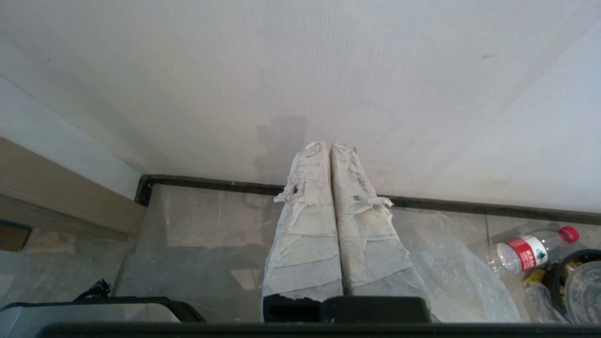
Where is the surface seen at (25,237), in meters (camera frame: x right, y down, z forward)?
(-0.662, 0.162, 0.727)

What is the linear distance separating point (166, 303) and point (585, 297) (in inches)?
28.94

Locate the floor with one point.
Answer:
(207, 220)

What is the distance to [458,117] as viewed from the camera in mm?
380

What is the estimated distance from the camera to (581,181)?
1.704 ft

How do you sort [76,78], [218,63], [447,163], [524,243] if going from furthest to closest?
[524,243] > [447,163] > [76,78] > [218,63]

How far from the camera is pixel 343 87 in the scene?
354 millimetres

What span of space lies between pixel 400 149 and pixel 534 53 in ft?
0.730

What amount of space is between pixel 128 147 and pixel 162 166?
0.333 feet

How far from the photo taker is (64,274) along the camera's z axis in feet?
2.279

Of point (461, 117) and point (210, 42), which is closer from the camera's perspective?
point (210, 42)

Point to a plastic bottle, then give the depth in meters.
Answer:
(526, 250), 0.614 meters

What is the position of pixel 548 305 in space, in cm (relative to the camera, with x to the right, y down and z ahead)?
(49.3, 27.0, 59.9)

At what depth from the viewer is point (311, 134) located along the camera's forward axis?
46.9 cm

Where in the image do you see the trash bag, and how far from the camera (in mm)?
(450,277), 634 mm

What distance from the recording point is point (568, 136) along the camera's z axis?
0.391 m

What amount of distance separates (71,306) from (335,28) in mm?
512

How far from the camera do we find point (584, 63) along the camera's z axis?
11.02 inches

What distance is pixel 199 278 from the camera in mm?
669

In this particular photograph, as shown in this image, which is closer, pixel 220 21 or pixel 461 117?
pixel 220 21
